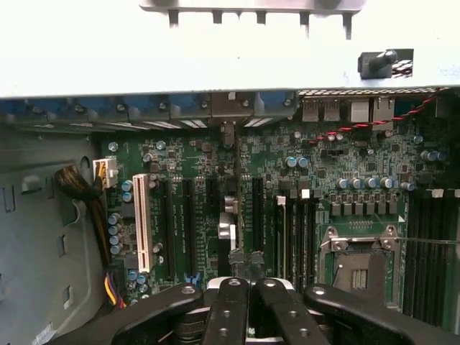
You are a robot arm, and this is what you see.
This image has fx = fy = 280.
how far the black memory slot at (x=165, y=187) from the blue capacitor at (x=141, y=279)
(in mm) 88
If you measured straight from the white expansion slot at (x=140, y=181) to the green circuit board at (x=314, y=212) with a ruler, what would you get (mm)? 154
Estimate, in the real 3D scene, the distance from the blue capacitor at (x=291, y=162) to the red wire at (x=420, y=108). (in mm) 118
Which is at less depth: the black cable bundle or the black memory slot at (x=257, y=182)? black cable bundle
